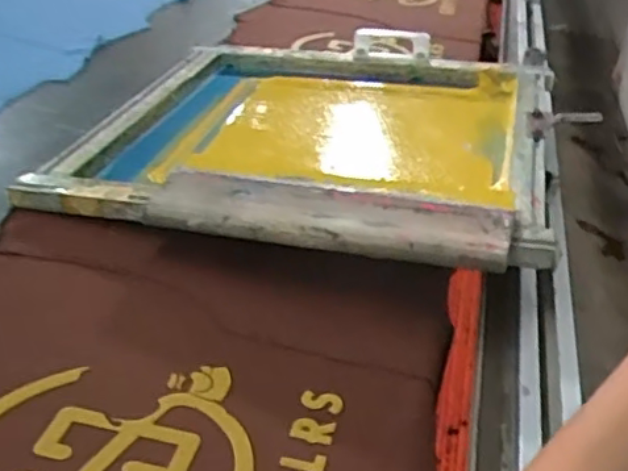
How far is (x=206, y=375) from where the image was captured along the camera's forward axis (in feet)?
2.081

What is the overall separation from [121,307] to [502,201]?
1.260 ft

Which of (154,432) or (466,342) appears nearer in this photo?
(154,432)

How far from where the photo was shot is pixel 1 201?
851 mm

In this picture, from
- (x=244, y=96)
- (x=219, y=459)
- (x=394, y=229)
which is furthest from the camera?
(x=244, y=96)

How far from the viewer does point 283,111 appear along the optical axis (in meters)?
1.063

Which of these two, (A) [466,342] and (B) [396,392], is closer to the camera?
(B) [396,392]

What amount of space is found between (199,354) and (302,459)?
0.143m

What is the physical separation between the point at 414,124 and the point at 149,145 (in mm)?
355

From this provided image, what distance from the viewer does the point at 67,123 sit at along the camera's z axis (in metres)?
1.005

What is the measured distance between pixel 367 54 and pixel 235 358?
68.7cm

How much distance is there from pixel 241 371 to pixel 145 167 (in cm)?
37.5

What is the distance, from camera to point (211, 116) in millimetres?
1041

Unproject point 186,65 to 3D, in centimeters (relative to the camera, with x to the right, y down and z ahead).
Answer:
(-18.9, -25.3, 113.7)

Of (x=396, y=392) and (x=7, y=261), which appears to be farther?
(x=7, y=261)

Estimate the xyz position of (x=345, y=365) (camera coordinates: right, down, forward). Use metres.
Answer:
(0.027, 0.112, 0.655)

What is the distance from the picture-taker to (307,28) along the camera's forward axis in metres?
1.462

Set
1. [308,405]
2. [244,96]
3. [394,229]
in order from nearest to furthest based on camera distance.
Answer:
[308,405], [394,229], [244,96]

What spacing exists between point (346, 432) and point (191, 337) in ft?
0.540

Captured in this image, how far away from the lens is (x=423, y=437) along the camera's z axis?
0.602 meters

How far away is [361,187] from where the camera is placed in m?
0.766

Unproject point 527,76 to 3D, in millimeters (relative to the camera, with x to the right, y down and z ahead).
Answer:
(325, -242, 1147)

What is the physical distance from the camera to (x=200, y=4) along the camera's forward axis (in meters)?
1.496
